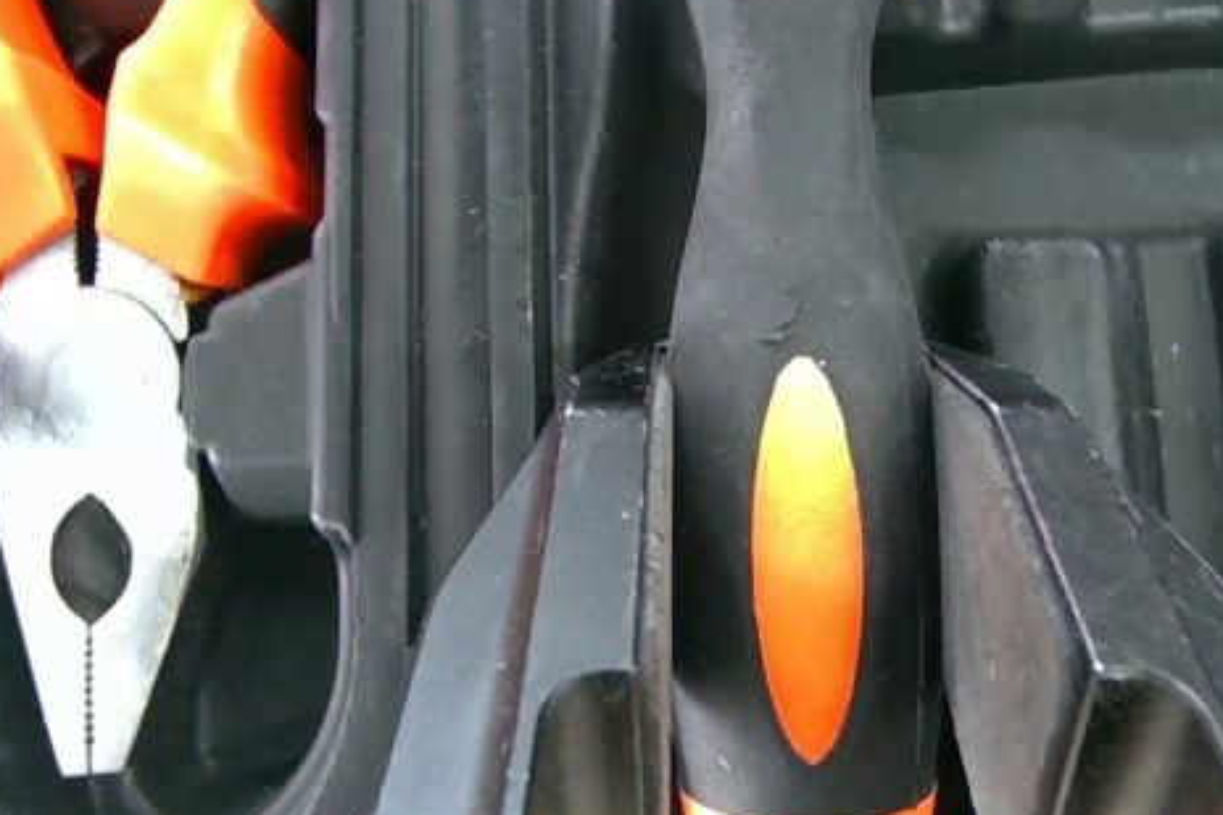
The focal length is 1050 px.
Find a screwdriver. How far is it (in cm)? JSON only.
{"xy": [802, 483], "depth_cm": 7.6}
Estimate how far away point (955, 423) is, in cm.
7.8
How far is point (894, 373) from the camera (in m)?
0.08
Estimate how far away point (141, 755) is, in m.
0.10
